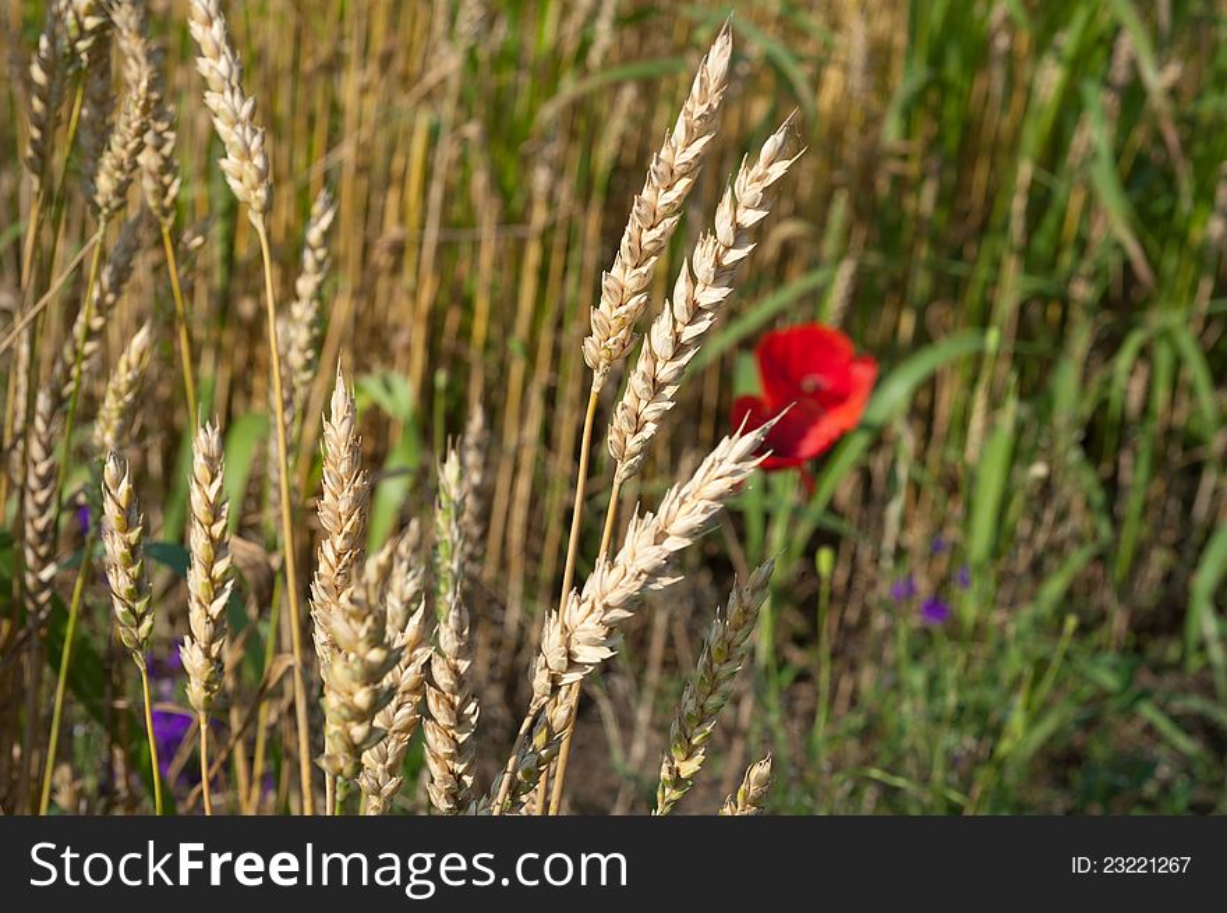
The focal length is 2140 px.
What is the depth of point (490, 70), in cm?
79.0
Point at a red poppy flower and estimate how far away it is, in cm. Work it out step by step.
Pixel: (808, 390)
Opposite edges: (764, 467), (840, 332)
Span in the image = sqrt((840 - 764)**2 + (467 - 332)**2) = 155 px
True span ~ 4.5 cm
Distance from the camera = focal length * true span / span in the image = 2140 * 4.5 / 155 = 62.1 cm
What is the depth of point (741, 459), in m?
0.319
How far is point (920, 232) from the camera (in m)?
0.854
